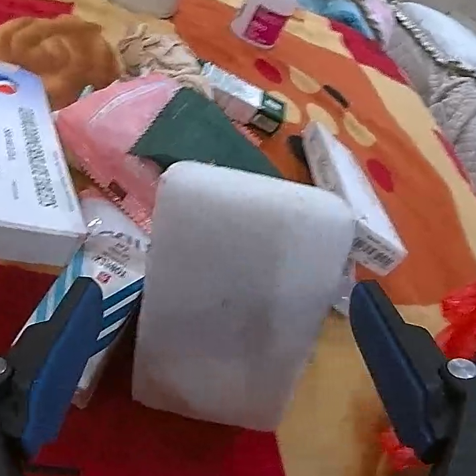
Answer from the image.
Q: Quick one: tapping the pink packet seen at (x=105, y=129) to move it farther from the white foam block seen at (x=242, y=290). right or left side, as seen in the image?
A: Right.
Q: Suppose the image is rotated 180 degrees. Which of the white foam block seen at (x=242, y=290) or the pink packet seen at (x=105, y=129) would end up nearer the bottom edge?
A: The pink packet.
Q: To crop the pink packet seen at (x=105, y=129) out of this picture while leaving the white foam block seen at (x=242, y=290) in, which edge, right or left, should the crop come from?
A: Left.
